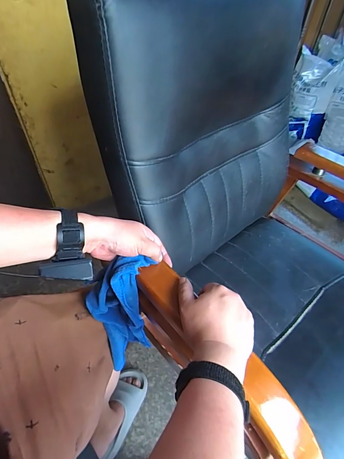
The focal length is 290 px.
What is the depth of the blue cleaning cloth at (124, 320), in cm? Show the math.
Endpoints: (121, 256), (115, 370)
True size ≈ 20.5 cm
Apparent size = √((121 - 115)² + (370 - 256)²) = 114 px
Distance from the camera = focal length · true size / apparent size = 290 · 20.5 / 114 = 52.1 cm
